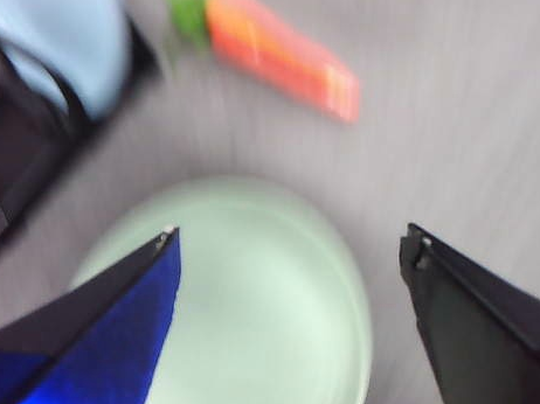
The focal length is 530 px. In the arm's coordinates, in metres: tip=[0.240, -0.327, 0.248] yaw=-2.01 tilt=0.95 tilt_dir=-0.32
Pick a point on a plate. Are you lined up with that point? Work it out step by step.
Plate: at (261, 310)
Spot straight below the gripper: (360, 384)
Gap right in the image: about -0.061 m
Gap up in the image: about 0.048 m
Image right, in the arm's axes = (cos(yaw), sin(yaw)) = (cos(-2.01), sin(-2.01)) = (-0.425, -0.905)
Image up, in the arm's axes = (-sin(yaw), cos(yaw)) = (0.905, -0.425)
Move = gap right * image right + gap up * image up = -0.061 * (-0.425, -0.905) + 0.048 * (0.905, -0.425) = (0.069, 0.035) m
Target = tip + move = (0.240, -0.327) + (0.069, 0.035) = (0.309, -0.292) m
Length of the move = sqrt(0.069^2 + 0.035^2) = 0.077 m
Lined up (within 0.02 m)? 0.077 >= 0.02, so no
